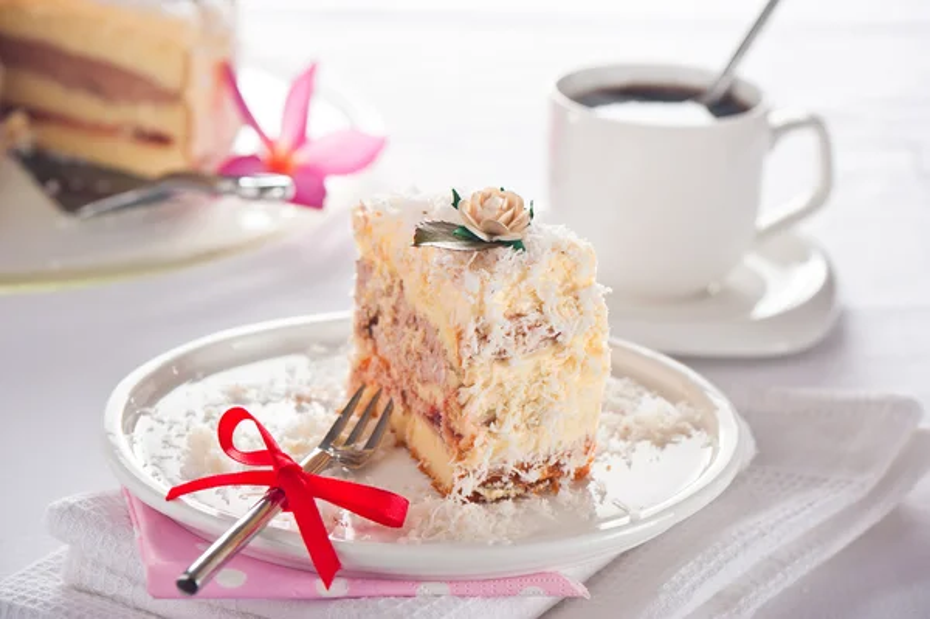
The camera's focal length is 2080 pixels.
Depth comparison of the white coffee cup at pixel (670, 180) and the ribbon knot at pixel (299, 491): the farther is the white coffee cup.
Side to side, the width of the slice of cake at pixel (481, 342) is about eight centimetres.
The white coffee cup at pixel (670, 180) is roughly eight centimetres across.
